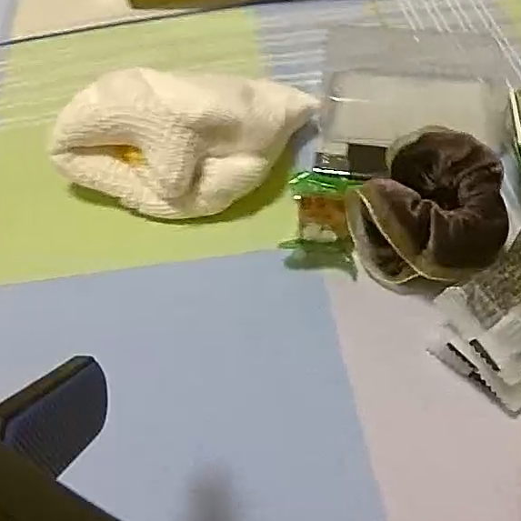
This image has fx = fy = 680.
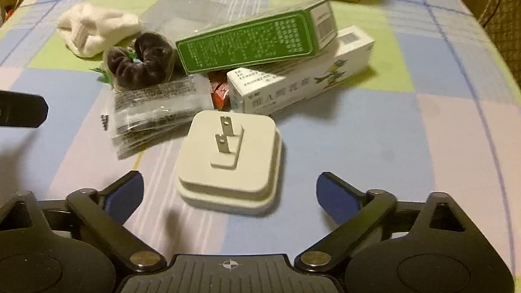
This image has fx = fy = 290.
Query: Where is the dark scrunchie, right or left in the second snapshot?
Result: Left.
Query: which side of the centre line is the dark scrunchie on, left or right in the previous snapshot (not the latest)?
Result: Right.
